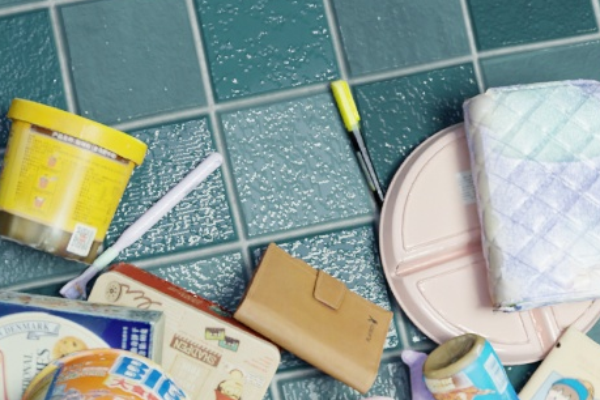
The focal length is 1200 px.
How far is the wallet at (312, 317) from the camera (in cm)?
103.8
